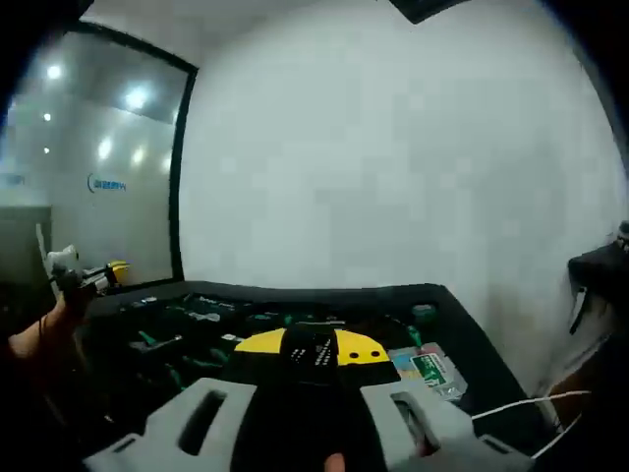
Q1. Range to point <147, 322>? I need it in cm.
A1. Around 31.0 cm.

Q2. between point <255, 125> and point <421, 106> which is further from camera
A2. Point <255, 125>.

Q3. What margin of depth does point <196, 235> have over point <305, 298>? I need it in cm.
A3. Around 42.3 cm.

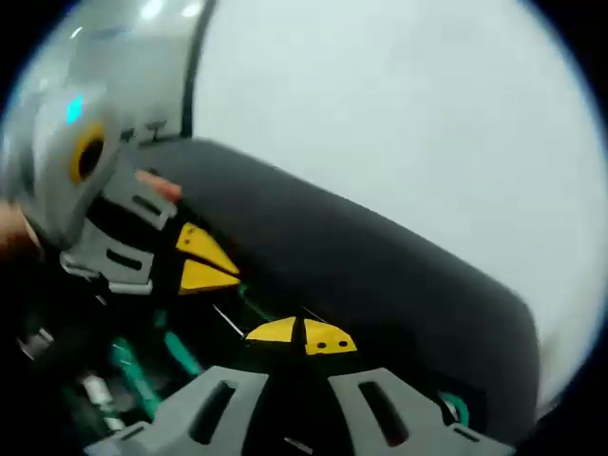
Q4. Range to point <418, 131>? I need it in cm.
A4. Around 23.0 cm.

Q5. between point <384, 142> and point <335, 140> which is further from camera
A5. Point <335, 140>.

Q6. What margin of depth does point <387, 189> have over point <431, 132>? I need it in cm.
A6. Around 7.0 cm.

